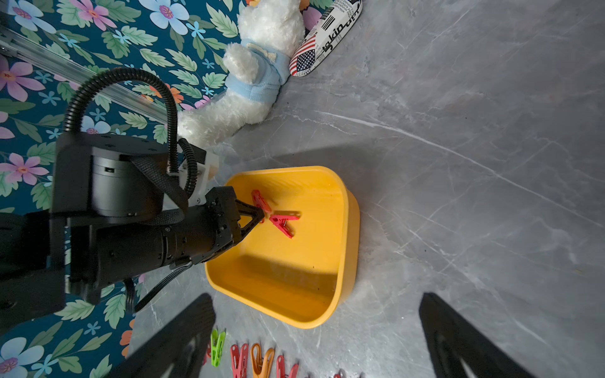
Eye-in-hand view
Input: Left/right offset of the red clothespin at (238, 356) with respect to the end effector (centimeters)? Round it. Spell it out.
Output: twelve centimetres to the left
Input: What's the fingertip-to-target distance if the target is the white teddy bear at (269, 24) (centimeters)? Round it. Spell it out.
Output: forty centimetres
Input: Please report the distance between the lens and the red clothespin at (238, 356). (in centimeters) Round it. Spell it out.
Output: thirty-three centimetres
